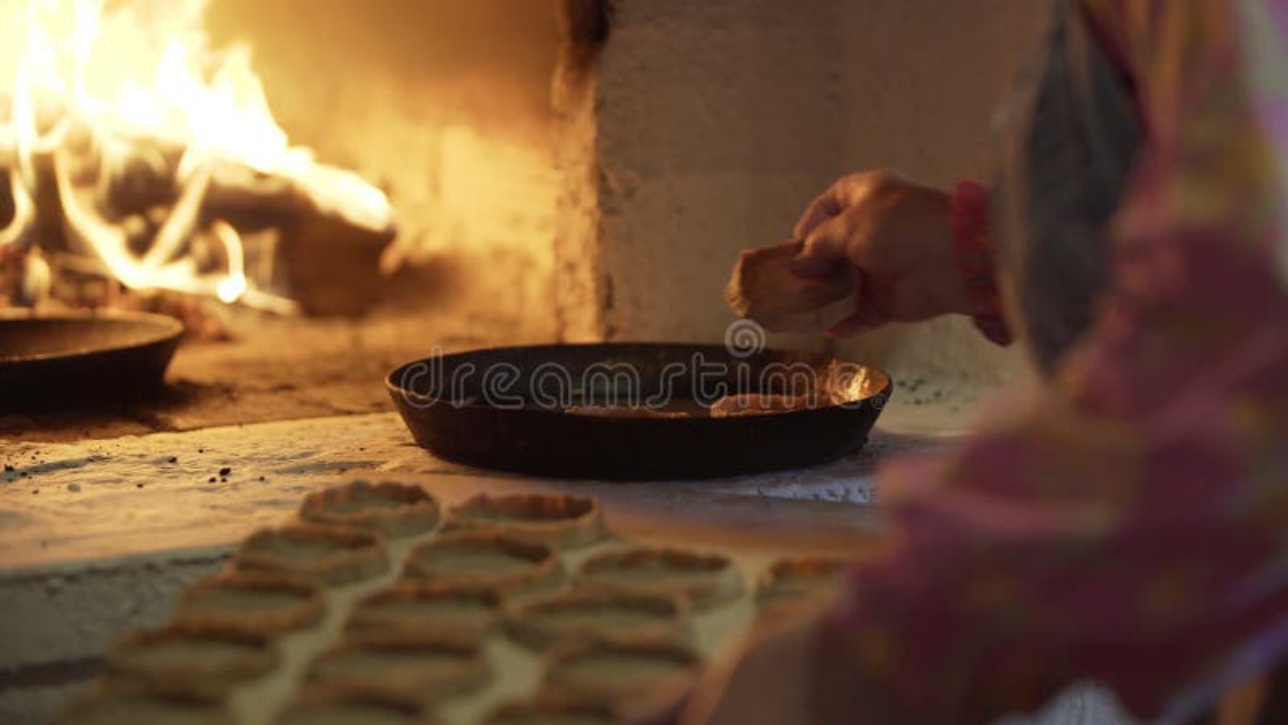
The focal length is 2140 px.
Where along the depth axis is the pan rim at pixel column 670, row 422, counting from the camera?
The depth is 124.5 centimeters.
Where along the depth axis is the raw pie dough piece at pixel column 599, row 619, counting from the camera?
The depth is 94.1 centimeters.
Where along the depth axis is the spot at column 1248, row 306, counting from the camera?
The depth is 68.0 centimeters.
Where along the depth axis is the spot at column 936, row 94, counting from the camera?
The depth is 165.8 centimeters.
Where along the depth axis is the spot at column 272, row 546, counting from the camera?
The depth is 102.5 centimeters.
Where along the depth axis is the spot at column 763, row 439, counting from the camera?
The depth is 127.4 centimeters.
